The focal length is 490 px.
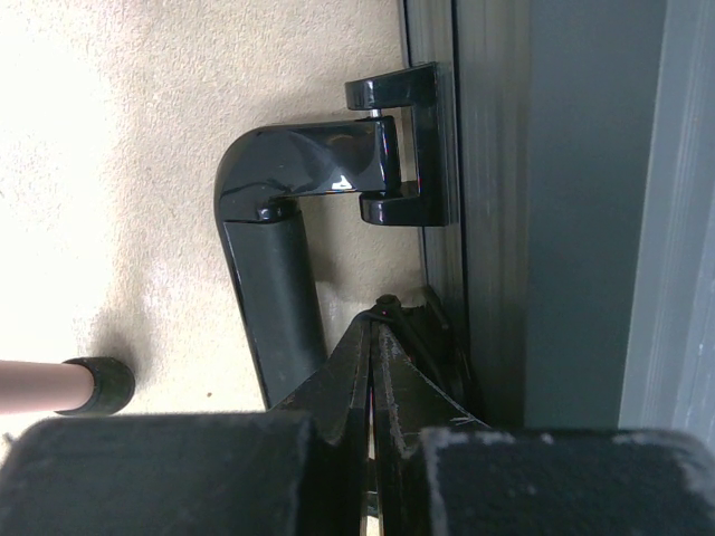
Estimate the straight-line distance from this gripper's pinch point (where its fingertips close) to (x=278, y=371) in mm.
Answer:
31

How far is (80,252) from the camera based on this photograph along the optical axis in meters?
0.155

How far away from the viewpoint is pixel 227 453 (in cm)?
3.3

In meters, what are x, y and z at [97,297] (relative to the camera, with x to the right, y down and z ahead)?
(-0.085, 0.010, 0.162)

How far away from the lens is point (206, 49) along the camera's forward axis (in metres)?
0.138

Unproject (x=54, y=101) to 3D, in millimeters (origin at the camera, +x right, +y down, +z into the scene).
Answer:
(-85, -47, 138)

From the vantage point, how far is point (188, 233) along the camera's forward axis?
157 millimetres

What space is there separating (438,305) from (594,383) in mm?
63

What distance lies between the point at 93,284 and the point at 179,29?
3.28 inches

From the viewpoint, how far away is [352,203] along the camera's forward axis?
0.519ft

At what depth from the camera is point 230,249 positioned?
14.1 centimetres

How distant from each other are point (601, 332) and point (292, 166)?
3.24 inches

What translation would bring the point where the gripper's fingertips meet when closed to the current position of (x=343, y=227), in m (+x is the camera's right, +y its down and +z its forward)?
(-0.008, -0.042, 0.013)

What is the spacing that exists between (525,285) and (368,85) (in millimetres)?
60

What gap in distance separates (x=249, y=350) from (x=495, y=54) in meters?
0.135

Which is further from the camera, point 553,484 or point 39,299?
point 39,299

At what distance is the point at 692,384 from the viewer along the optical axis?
74mm

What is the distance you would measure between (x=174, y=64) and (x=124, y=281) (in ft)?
0.231

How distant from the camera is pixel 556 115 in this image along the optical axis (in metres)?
0.060

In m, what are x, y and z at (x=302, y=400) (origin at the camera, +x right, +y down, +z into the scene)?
(-0.010, 0.024, 0.087)

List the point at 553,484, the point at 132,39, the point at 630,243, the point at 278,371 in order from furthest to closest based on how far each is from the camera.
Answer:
the point at 278,371 > the point at 132,39 > the point at 630,243 > the point at 553,484

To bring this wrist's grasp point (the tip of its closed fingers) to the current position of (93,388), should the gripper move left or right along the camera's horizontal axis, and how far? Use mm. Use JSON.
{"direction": "left", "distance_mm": 84}

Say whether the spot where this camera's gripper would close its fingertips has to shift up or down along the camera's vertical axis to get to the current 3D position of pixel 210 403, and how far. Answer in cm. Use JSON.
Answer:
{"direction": "down", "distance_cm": 2.3}

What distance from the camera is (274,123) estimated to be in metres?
0.147

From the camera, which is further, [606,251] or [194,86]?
[194,86]

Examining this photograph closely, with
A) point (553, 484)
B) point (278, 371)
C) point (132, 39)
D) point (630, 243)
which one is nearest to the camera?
point (553, 484)

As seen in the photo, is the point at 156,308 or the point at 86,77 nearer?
the point at 86,77
